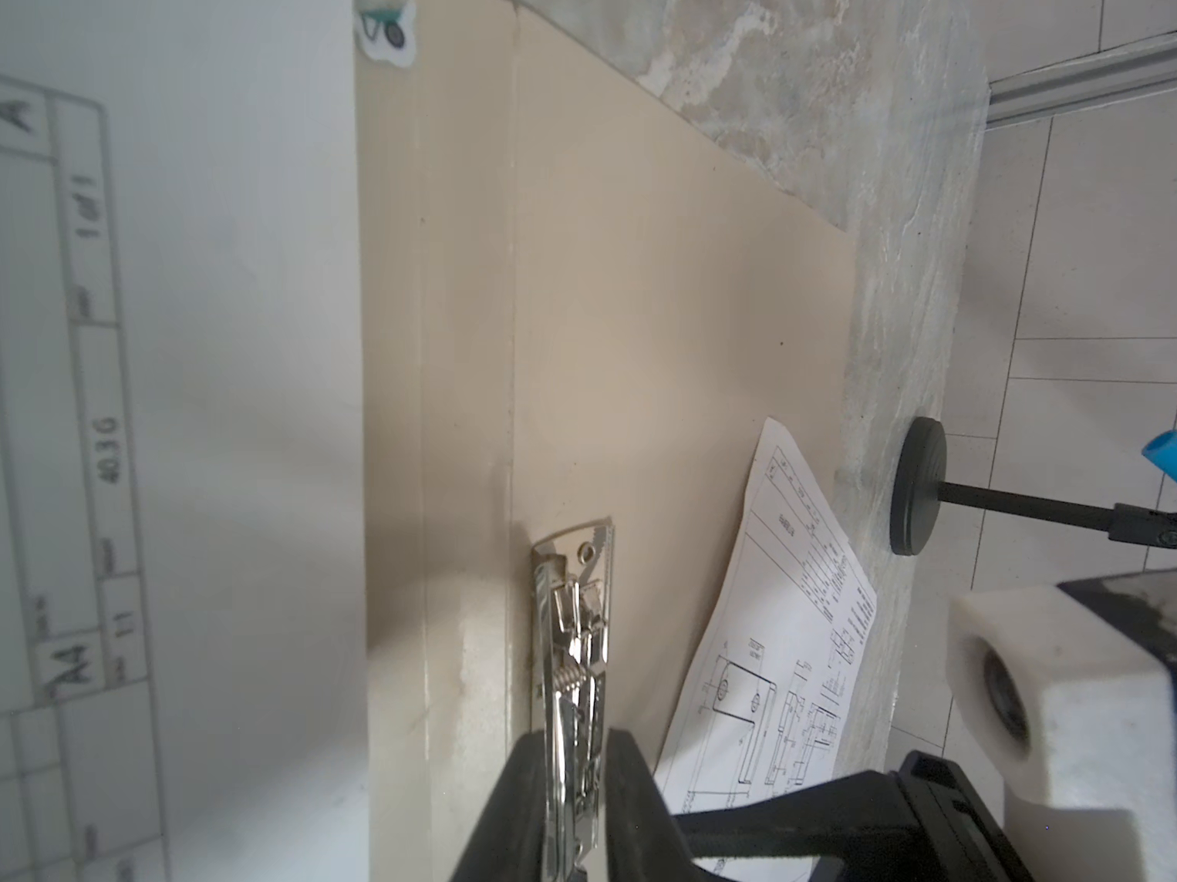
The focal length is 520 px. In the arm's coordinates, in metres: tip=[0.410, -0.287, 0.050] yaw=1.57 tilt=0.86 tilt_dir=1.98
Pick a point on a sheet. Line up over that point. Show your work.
Sheet: at (774, 668)
Where the gripper would land: (461, 681)
Gap right in the picture ≈ 0.184 m
Gap up in the picture ≈ -0.075 m, ignoring height (the point only appears above the landing spot because of the viewpoint)
Picture right, in the arm's axes = (cos(yaw), sin(yaw)) = (cos(1.57), sin(1.57)) = (0.001, 1.000)
Picture up, in the arm's axes = (-sin(yaw), cos(yaw)) = (-1.000, 0.001)
Move = gap right × picture right + gap up × picture up = 0.184 × (0.001, 1.000) + (-0.075) × (-1.000, 0.001) = (0.075, 0.184) m
Goal = tip + move = (0.410, -0.287) + (0.075, 0.184) = (0.485, -0.103) m
Length of the move = √(0.075² + 0.184²) = 0.199 m
Already lined up (within 0.02 m)? 0.199 ≥ 0.02, so no
